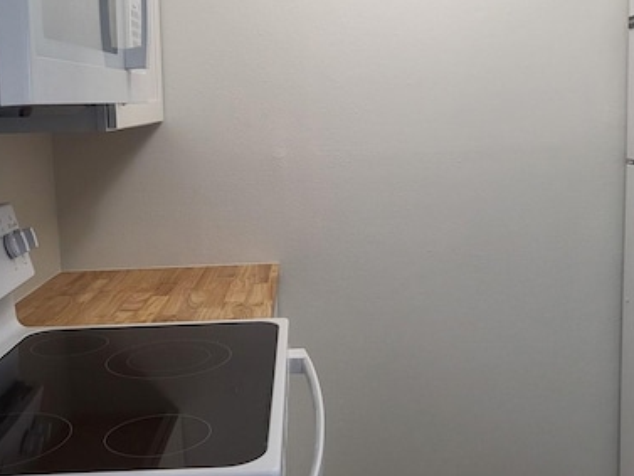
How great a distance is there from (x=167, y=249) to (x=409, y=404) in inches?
33.9

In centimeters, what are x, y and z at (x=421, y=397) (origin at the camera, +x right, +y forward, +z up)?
(31, 243, -48)

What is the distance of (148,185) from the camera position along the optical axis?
230cm

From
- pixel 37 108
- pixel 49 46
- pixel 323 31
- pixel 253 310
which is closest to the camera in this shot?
pixel 49 46

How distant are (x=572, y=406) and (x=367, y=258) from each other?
770 millimetres

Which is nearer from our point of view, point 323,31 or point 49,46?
point 49,46

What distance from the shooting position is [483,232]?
2345 millimetres

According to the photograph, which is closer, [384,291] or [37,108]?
[37,108]

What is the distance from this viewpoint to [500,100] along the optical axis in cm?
227

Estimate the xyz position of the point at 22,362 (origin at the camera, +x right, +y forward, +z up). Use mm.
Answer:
(-569, 1540, -239)

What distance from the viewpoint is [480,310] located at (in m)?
2.39

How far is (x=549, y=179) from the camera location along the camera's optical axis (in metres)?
2.32

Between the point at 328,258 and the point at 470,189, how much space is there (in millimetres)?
460

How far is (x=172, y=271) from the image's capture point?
2311 mm

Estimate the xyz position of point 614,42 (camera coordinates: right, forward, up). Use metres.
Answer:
(0.85, 2.24, 0.56)

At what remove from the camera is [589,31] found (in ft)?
7.35

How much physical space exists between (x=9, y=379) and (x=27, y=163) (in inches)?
31.7

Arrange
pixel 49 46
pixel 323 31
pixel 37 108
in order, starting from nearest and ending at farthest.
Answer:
pixel 49 46 < pixel 37 108 < pixel 323 31

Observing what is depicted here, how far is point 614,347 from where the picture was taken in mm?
2411

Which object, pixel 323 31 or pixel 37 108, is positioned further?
pixel 323 31

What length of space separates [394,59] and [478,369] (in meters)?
0.95

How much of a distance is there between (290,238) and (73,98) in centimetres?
121

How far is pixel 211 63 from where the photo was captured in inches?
88.2
